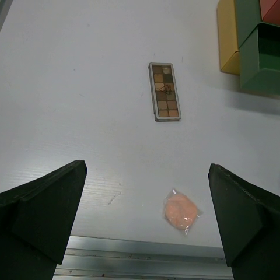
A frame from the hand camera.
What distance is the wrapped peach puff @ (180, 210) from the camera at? It's about 0.391 metres away.
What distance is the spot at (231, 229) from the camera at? It's about 0.102 metres away.
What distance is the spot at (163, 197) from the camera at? It's about 0.406 metres away.
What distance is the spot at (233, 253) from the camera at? It's about 0.100 metres away.
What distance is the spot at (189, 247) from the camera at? It's about 0.386 metres away.
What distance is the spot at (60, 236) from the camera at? It's about 0.116 metres away.
